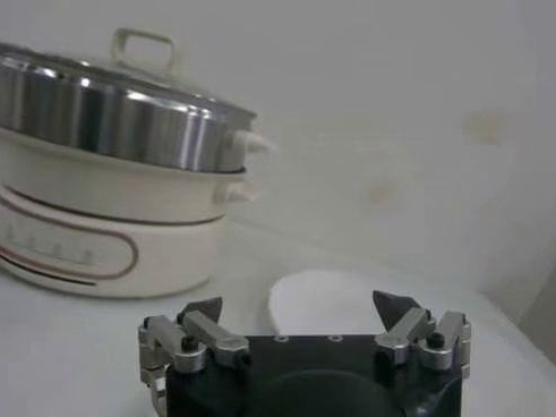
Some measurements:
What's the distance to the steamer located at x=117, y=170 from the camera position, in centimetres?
Somewhere near 34.8 cm.

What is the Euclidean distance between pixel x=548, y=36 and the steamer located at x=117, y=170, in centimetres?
Somewhere around 77.8 cm.

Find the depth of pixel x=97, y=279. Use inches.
It's roughly 14.7 in from the lens.

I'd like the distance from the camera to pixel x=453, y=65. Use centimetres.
That's 70.5 cm.

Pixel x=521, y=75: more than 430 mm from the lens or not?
Yes

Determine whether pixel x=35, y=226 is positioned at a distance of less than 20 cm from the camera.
No

